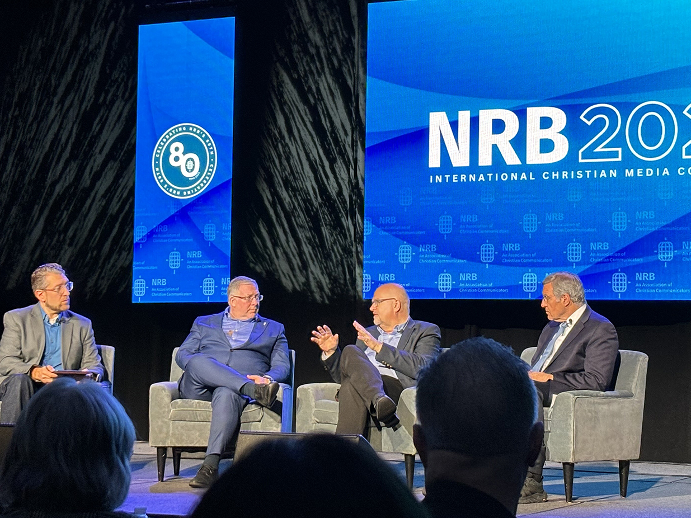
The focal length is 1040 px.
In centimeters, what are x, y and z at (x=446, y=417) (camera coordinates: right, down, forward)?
(13, 20, 131)

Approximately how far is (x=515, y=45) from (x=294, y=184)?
172 cm

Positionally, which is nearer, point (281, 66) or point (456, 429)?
point (456, 429)

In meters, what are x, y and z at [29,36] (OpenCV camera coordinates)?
(-2.27, -1.60, 7.47)

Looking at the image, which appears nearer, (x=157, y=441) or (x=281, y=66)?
(x=157, y=441)

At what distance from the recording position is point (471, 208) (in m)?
6.13

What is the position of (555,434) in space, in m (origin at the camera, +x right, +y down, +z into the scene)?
(0.88, 0.74, 4.42)

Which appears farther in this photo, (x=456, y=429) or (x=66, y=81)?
(x=66, y=81)

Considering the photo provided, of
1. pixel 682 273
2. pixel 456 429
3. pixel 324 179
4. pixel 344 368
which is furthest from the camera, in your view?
pixel 324 179

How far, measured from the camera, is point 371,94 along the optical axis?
6.43 meters

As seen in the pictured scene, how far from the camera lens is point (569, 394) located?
442cm

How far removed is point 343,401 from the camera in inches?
188

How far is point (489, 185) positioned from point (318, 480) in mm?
5653

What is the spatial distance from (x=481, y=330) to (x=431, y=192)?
90cm

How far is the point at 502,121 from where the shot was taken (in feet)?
20.0

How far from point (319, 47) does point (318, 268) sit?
4.76 ft

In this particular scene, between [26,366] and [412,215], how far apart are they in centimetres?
243

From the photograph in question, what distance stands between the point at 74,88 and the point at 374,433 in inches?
154

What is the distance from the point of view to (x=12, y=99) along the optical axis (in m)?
7.41

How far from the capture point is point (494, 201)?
609 centimetres

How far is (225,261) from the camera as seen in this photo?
6.87m

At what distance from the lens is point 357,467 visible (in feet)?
1.78

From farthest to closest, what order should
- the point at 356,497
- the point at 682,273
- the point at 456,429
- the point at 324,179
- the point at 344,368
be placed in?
the point at 324,179
the point at 682,273
the point at 344,368
the point at 456,429
the point at 356,497
